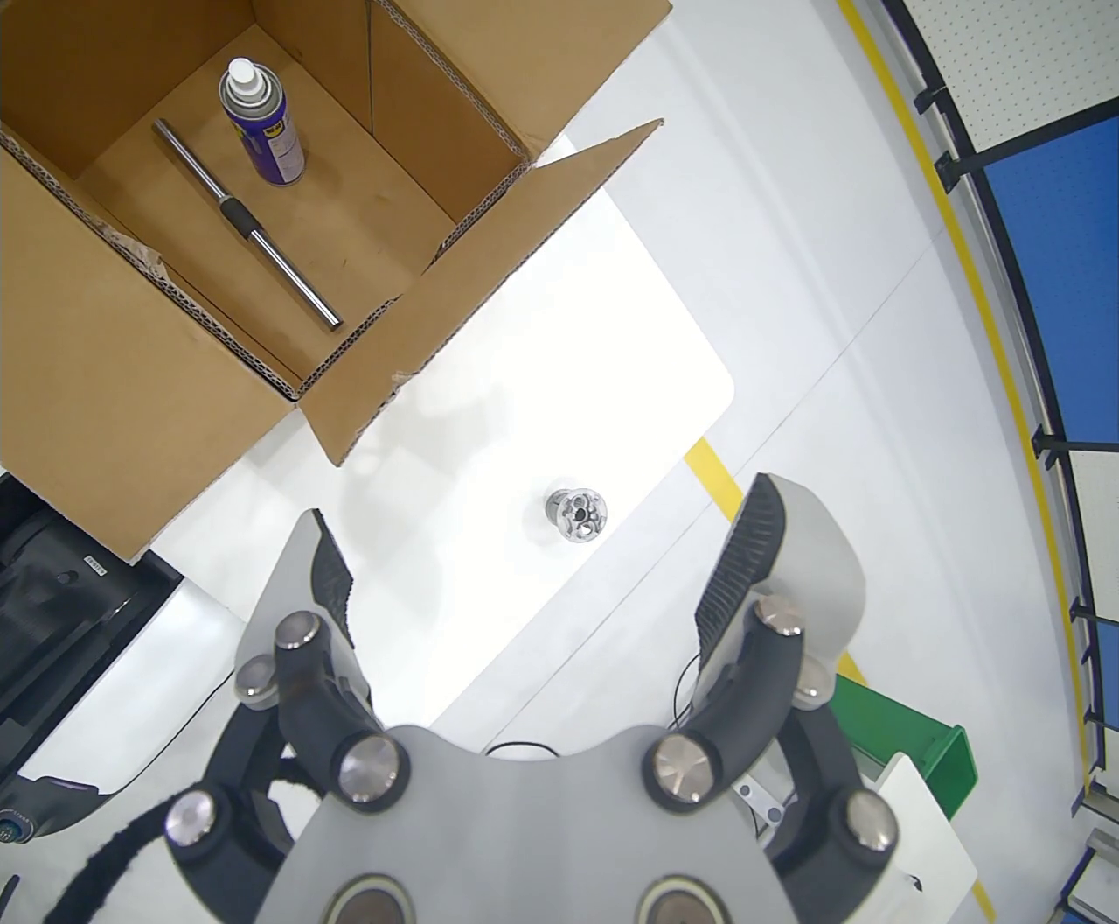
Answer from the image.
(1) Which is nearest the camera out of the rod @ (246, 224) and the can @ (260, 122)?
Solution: the can
